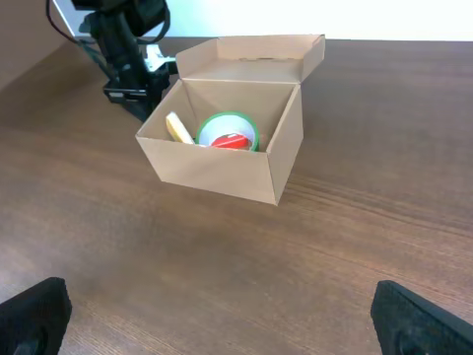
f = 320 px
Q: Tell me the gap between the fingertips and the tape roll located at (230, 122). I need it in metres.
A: ~0.391 m
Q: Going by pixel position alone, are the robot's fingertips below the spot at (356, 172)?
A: yes
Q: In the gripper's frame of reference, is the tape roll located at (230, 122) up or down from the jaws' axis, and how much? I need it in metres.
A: down by 0.052 m
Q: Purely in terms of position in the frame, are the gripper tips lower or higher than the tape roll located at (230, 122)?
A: lower
